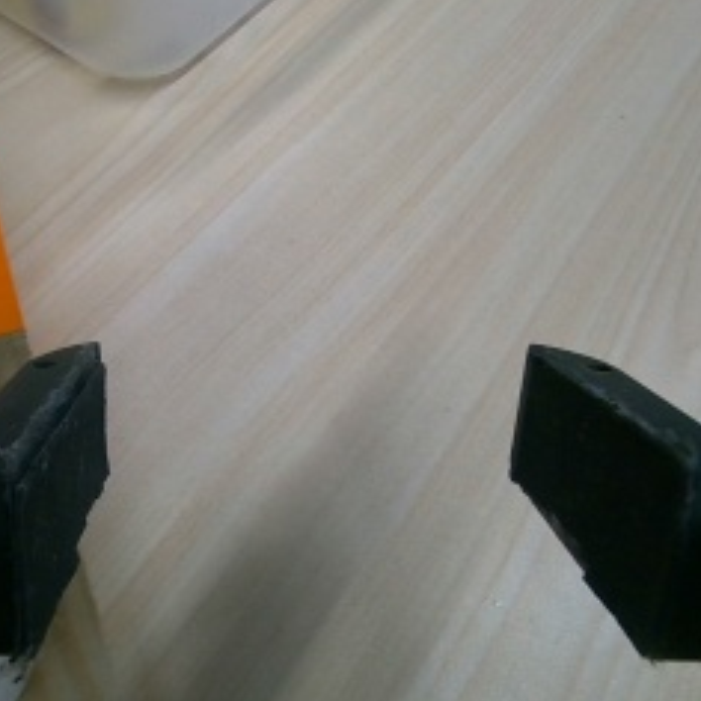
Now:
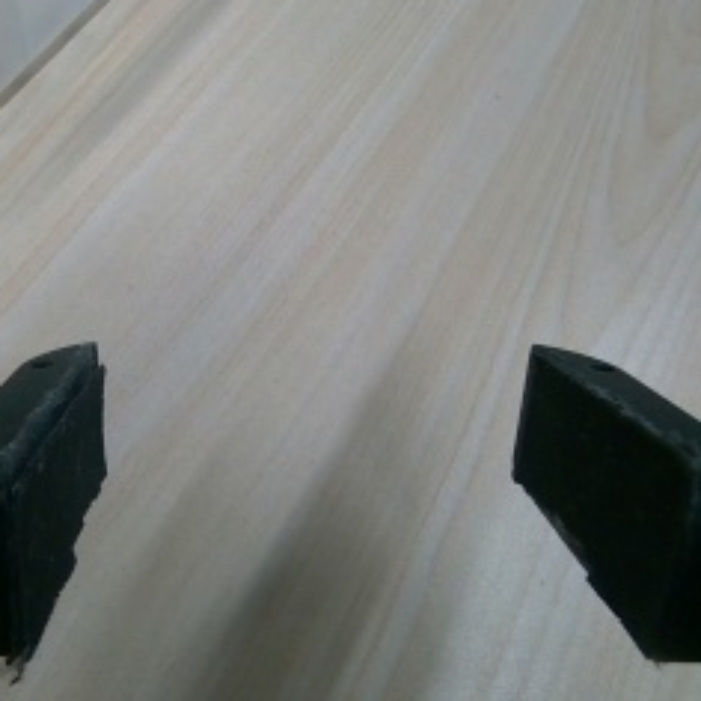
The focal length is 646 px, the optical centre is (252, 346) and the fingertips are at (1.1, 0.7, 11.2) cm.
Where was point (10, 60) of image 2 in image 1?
[192, 38]
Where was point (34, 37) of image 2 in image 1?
[212, 19]
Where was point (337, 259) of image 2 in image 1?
[474, 243]
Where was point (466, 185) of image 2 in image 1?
[592, 190]
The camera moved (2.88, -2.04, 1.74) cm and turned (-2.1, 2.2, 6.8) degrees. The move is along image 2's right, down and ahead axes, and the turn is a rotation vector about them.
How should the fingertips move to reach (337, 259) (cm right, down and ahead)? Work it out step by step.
Match in image 1: (474, 243)
Lens distortion: small
Without the rotation = (474, 243) rotated by (2.1, -2.2, -6.8) degrees = (433, 196)
Shift in x = 433 − 337 = 96 px
Pixels from centre = 433 − 252 = 181 px
Depth = (focal length × move right − pixels from centre × move ahead) / shift = (646 × 2.88 − 181 × 1.74) / 96 = (1860.48 − 314.94) / 96 = 1545.54 / 96 = 16.1 cm
Right of the camera = (x − centre x) × depth / focal length = (337 − 252) × 16.1 / 646 = 2.1 cm
Down from the camera = (y − centre y) × depth / focal length = (259 − 346) × 16.1 / 646 = -2.2 cm
Offset = (right, down, depth) − fingertips = (2.1, -2.2, 16.1) − (1.1, 0.7, 11.2) = (1.0, -2.9, 4.9) cm
Would the fingertips close on that exact spot? no
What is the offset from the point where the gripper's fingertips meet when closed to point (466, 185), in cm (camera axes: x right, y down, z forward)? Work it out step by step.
Match in image 1: (592, 190)
Lens distortion: small
Without the rotation = (592, 190) rotated by (2.1, -2.2, -6.8) degrees = (542, 130)
Shift in x = 542 − 466 = 76 px
Pixels from centre = 542 − 252 = 290 px
Depth = (focal length × move right − pixels from centre × move ahead) / shift = (646 × 2.88 − 290 × 1.74) / 76 = (1860.48 − 504.6) / 76 = 1355.88 / 76 = 17.8 cm
Right of the camera = (x − centre x) × depth / focal length = (466 − 252) × 17.8 / 646 = 5.9 cm
Down from the camera = (y − centre y) × depth / focal length = (185 − 346) × 17.8 / 646 = -4.4 cm
Offset = (right, down, depth) − fingertips = (5.9, -4.4, 17.8) − (1.1, 0.7, 11.2) = (4.8, -5.1, 6.6) cm
Would the fingertips close on that exact spot? no
